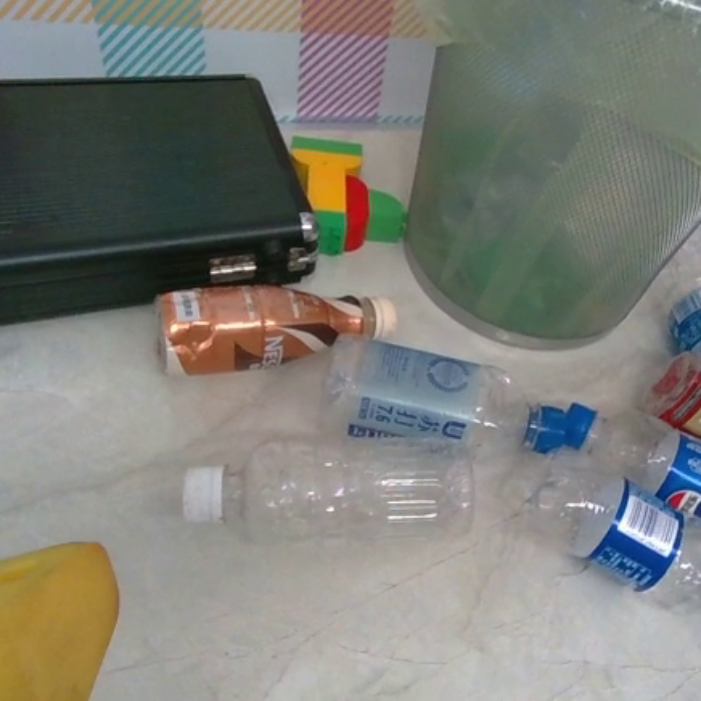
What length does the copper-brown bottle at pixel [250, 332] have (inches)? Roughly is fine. 6 inches
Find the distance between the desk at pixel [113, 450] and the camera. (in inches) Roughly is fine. 15 inches
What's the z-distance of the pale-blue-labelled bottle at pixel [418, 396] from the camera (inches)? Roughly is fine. 15 inches
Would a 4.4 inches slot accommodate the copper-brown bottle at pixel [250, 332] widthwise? Yes
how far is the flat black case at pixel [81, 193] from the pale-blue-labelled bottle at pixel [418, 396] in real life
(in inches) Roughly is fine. 11 inches
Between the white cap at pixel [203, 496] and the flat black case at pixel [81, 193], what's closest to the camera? The white cap
